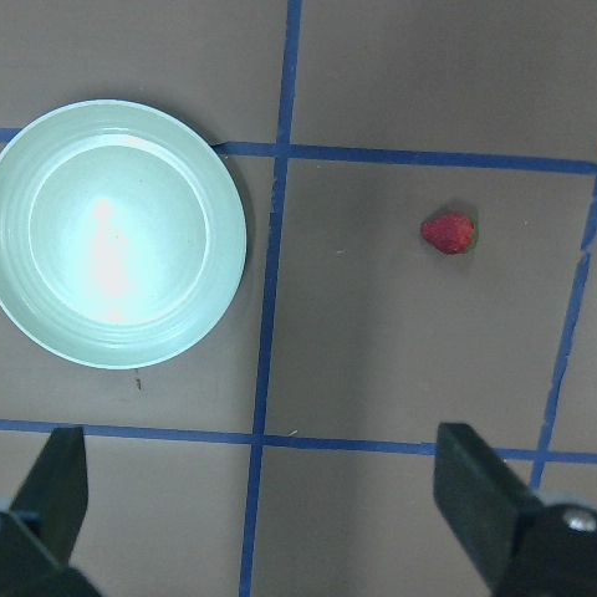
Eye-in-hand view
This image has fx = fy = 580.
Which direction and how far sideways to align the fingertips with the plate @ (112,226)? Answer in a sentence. I need to move sideways to line up with the plate @ (112,226), and the move is 3.9 inches to the left.
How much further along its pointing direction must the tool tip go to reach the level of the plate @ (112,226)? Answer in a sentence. Counting only the direction the gripper points, the plate @ (112,226) is ahead of the jaw tips by 11.5 inches.
